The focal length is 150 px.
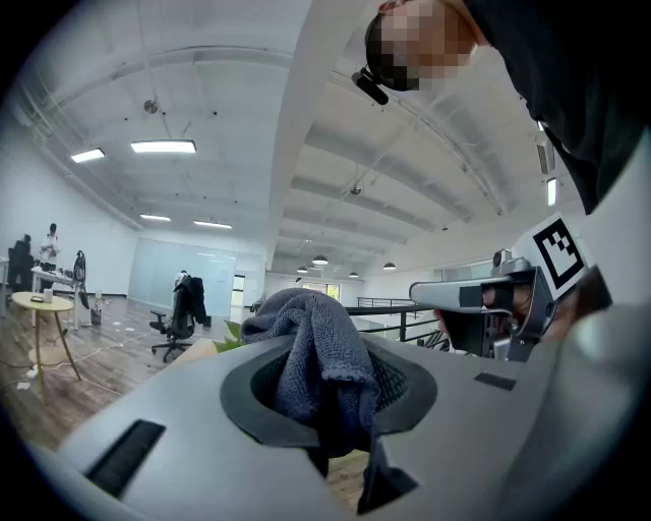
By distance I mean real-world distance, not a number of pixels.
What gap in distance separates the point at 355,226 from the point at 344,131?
348.4 centimetres

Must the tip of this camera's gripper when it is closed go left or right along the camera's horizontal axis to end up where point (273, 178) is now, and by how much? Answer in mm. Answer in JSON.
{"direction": "left", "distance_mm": 491}

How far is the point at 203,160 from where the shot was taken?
7.666ft

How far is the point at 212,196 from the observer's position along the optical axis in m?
3.610

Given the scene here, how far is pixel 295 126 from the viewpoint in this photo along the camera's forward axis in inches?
31.61

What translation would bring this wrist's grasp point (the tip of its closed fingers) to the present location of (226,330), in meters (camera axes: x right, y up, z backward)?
(-2.331, -1.604, -2.976)

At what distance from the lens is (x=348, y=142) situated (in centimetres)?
218.4

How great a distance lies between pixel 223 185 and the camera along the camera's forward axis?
3.220 meters

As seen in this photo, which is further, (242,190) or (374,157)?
(242,190)

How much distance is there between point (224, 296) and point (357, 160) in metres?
5.185

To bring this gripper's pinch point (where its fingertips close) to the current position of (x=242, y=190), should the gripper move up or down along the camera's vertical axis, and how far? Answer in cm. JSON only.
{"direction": "up", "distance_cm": 185.0}

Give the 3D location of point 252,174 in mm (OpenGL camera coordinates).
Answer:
(-1584, 1891, -2951)

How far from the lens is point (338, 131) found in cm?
198.9

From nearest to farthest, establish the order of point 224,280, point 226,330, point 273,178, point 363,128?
point 273,178 → point 363,128 → point 226,330 → point 224,280

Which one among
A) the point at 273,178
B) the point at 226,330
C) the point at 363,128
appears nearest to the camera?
the point at 273,178

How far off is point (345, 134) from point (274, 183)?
1630 mm

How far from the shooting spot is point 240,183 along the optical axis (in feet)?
10.545

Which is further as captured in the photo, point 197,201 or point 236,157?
point 197,201

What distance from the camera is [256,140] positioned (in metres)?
2.108

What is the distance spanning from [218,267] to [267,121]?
14.625 ft

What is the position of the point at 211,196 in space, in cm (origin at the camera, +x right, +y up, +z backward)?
(-323.3, 180.5, -361.0)

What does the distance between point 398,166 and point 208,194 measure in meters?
4.799

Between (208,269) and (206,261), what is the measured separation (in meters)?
0.283

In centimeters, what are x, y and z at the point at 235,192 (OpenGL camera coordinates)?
(-236.6, 179.1, -355.6)

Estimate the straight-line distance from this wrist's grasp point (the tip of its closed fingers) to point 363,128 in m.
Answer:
2.791

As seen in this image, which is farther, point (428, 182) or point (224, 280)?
point (224, 280)

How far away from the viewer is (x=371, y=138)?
81.05 inches
